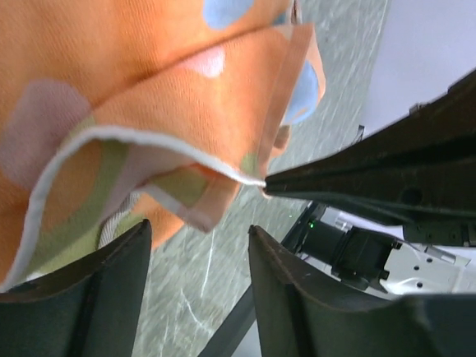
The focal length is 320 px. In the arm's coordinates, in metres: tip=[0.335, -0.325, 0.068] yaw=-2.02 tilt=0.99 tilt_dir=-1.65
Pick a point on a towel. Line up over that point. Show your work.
Towel: at (108, 112)
Where the gripper would land: (187, 225)
Offset right in the image ≈ -0.018 m
Offset up in the image ≈ 0.056 m
Image right, in the arm's axes = (cos(yaw), sin(yaw)) = (cos(-2.02), sin(-2.02)) = (-0.434, -0.901)
Image up, in the arm's axes = (-sin(yaw), cos(yaw)) = (0.901, -0.434)
Move = offset right × image right + offset up × image up = -0.018 × (-0.434, -0.901) + 0.056 × (0.901, -0.434) = (0.058, -0.008) m
Goal = tip + move = (0.335, -0.325) + (0.058, -0.008) = (0.393, -0.333) m
Length of the move = √(0.058² + (-0.008)²) = 0.059 m
Lined up before the move (within 0.02 m)? 0.059 ≥ 0.02, so no
